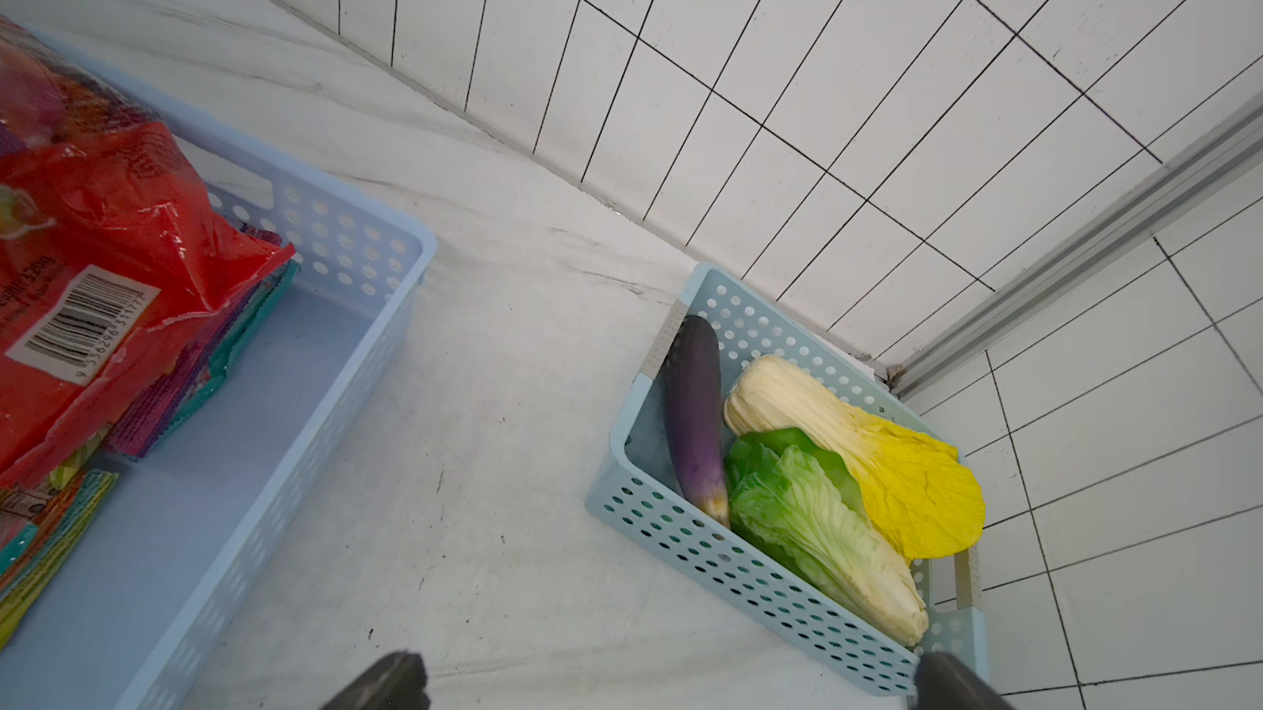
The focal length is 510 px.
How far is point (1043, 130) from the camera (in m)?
0.437
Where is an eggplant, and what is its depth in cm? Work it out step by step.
Position in the image: (692, 361)
Endpoints: (664, 423), (720, 419)
Span in pixels = √((720 − 664)² + (423 − 419)²) = 56 px
Actual span ≈ 4.2 cm
Depth = focal length × actual span ÷ span in pixels = 510 × 4.2 ÷ 56 = 38.2 cm
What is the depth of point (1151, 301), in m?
0.433
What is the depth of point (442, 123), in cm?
47.9
